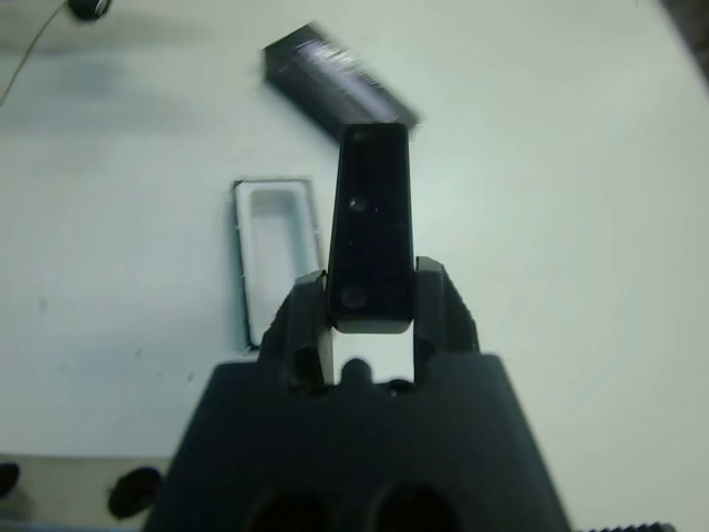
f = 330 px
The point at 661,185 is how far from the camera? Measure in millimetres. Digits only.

328

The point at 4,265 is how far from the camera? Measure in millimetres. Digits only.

178

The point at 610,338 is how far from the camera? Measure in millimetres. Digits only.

261

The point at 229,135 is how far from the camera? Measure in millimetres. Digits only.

233

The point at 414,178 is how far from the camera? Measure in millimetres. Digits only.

261

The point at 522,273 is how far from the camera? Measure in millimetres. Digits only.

259

